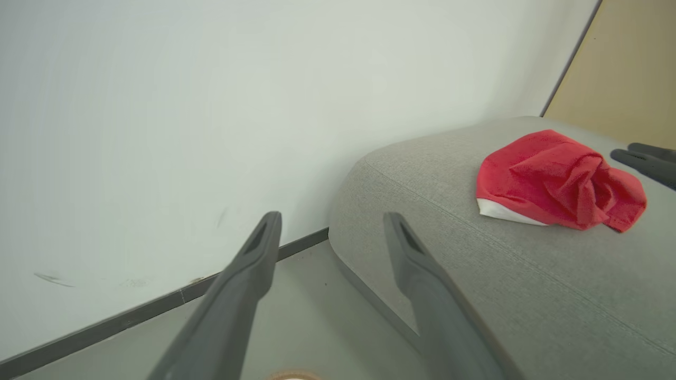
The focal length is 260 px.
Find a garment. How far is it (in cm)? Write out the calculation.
Pixel: (555, 179)
Edges: (557, 224), (569, 138)
Apparent span = sqrt((569 - 557)^2 + (224 - 138)^2) = 87 px
Real span ≈ 10.5 cm
Depth = focal length * real span / apparent span = 260 * 10.5 / 87 = 31.4 cm
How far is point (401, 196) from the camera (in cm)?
41.5
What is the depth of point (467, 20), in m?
0.628
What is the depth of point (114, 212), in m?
0.369
